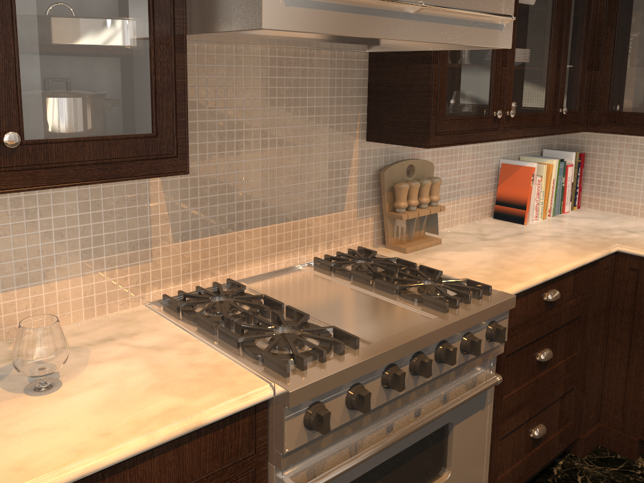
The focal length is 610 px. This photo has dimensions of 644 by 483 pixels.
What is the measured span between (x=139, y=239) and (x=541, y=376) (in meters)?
1.54

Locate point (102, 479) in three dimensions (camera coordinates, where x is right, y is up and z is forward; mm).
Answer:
(-400, -431, 1158)

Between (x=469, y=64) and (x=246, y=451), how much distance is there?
1515 millimetres

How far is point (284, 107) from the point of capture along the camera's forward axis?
200cm

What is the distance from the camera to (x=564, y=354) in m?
2.44

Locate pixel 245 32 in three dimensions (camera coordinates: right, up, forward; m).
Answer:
(-0.22, 0.61, 1.72)

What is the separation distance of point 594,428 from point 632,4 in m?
1.87

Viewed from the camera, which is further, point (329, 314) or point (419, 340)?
point (329, 314)

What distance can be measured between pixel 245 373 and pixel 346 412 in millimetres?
270

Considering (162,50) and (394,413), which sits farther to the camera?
(394,413)

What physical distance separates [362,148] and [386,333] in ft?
2.88

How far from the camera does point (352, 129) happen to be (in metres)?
2.24

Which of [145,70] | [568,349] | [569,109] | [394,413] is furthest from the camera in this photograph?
[569,109]

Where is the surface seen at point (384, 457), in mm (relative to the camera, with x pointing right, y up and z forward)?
(169, -578, 1709)

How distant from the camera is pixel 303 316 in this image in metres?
1.66

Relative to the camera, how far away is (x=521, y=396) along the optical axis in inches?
88.0

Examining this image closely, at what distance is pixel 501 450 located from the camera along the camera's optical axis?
7.30ft

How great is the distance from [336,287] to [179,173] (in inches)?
28.5

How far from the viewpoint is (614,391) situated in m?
2.69

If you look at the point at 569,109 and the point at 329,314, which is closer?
the point at 329,314

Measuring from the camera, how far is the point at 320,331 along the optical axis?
5.31ft

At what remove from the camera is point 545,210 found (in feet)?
9.70

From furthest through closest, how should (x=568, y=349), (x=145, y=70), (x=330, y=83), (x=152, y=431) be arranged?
(x=568, y=349), (x=330, y=83), (x=145, y=70), (x=152, y=431)
